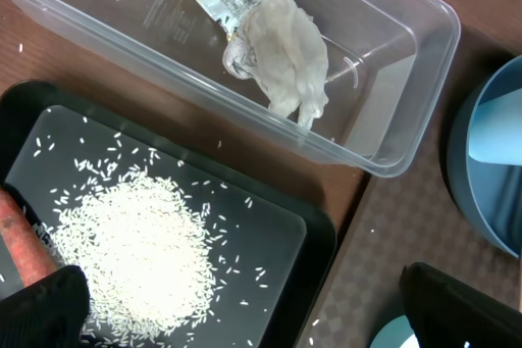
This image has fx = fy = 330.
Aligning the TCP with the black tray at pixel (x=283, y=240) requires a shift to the right.
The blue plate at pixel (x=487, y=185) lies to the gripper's right.
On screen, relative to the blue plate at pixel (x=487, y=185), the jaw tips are lower.
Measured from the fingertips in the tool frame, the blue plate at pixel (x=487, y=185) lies 25.2 cm right, 9.4 cm down and 22.2 cm forward.
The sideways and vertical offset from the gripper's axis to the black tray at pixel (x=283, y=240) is 3.8 cm right and 12.0 cm down.
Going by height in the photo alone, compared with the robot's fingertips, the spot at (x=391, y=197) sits higher.
